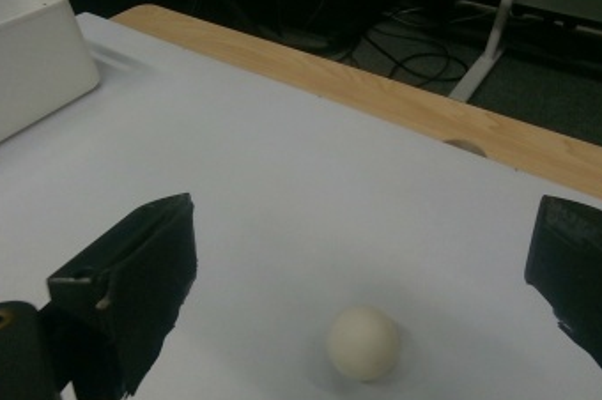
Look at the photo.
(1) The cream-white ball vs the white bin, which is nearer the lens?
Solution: The cream-white ball.
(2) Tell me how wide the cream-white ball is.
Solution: 3.8 cm.
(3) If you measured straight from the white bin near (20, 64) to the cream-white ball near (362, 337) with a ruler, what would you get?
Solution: 37.3 cm.
